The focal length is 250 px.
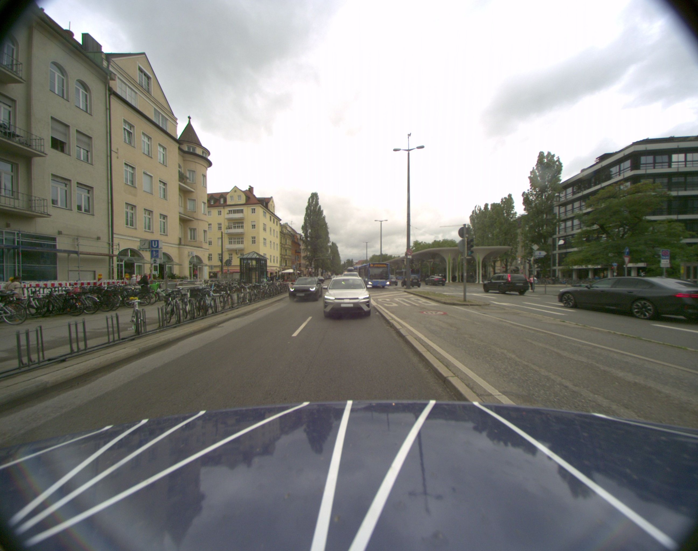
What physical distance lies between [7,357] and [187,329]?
3253mm

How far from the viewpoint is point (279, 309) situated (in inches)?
489

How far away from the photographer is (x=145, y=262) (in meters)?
24.3

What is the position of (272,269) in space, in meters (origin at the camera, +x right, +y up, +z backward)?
(-19.22, 2.05, -60.79)

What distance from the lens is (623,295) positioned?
918 centimetres

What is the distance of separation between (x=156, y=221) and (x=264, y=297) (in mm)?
19798

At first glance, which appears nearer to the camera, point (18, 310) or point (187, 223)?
point (18, 310)

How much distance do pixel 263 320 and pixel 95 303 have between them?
311 inches

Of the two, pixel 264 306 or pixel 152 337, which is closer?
pixel 152 337

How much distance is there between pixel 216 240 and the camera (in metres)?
57.5

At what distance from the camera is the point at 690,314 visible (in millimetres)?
7342

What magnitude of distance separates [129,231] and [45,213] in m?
6.50

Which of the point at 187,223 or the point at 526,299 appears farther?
the point at 187,223

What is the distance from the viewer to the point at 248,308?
1231 cm

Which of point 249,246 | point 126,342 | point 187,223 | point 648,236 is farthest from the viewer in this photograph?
point 249,246

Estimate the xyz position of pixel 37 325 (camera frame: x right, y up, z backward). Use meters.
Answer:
(-10.56, -1.59, -8.28)

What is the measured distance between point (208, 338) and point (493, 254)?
62.7 metres

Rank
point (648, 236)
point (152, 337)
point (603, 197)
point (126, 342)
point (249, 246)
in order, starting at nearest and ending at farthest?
point (126, 342)
point (152, 337)
point (648, 236)
point (603, 197)
point (249, 246)

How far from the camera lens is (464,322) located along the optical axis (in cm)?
757

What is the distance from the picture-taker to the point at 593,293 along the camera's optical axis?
1021 centimetres

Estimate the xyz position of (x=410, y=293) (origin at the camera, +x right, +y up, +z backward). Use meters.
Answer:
(4.53, -1.18, -18.40)

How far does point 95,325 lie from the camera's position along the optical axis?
845 cm

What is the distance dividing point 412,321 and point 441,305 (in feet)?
14.6
